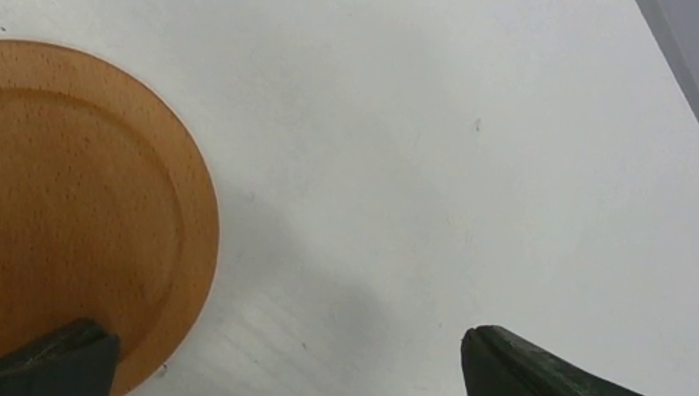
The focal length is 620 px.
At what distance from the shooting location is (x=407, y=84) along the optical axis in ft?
0.638

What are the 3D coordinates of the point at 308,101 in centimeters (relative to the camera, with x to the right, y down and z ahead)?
(-1.2, -2.7, 17.5)

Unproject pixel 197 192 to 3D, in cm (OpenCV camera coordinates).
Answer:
(-3.8, -0.1, 15.3)

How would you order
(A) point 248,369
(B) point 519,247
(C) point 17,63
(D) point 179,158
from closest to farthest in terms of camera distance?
(C) point 17,63 → (D) point 179,158 → (A) point 248,369 → (B) point 519,247

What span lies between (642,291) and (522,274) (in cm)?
7.9

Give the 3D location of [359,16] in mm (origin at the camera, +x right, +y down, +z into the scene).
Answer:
(2, -52, 182)

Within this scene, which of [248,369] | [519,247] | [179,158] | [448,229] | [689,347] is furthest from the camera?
[689,347]

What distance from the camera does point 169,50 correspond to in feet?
0.498

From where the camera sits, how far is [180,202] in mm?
150

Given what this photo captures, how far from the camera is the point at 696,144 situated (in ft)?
0.943

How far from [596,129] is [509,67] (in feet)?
0.174

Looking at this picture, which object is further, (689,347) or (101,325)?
(689,347)

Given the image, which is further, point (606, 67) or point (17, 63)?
point (606, 67)

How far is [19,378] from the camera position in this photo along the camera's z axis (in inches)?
3.64

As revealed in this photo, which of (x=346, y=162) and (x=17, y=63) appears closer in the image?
(x=17, y=63)

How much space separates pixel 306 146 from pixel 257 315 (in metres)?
0.050

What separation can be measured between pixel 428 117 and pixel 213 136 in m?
0.073

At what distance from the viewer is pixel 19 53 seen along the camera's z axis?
130 mm

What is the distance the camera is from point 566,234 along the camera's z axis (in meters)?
0.244

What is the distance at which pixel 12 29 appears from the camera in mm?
132

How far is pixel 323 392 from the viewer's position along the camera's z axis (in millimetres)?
187
